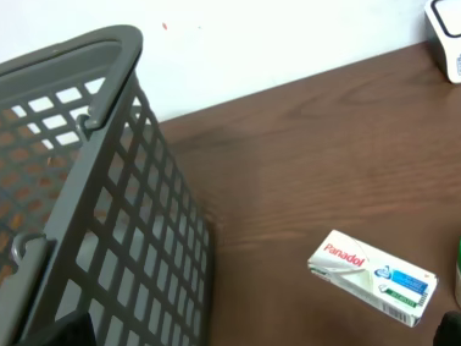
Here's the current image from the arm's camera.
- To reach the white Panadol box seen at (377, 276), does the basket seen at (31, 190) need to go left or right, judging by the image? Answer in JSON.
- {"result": "right"}
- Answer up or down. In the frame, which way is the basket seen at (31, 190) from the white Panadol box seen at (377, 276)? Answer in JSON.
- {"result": "up"}
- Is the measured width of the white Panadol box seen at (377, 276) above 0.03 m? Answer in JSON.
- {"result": true}
